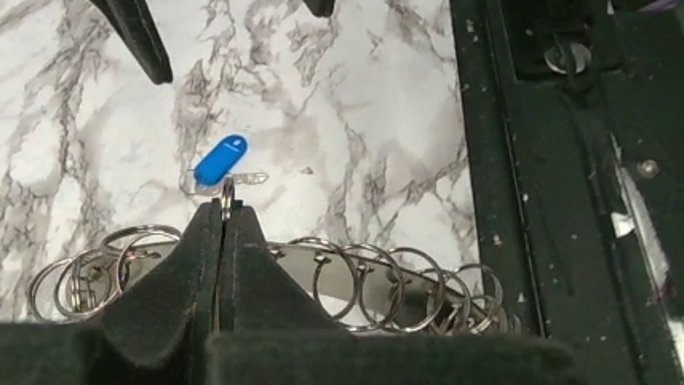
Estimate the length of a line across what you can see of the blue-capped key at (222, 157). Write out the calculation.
Real size ≈ 4.7 cm
Opposite edges: (198, 182), (242, 138)
Size in the image = sqrt((242 - 198)^2 + (182 - 138)^2) = 62 px
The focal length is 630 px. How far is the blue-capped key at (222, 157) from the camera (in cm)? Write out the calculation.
Distance = focal length * real size / size in the image = 630 * 4.7 / 62 = 47.8 cm
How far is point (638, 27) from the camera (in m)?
0.447
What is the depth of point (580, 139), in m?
0.407
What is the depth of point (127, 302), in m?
0.089
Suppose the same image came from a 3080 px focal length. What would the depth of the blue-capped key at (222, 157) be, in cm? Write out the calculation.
Distance = focal length * real size / size in the image = 3080 * 4.7 / 62 = 233.5 cm
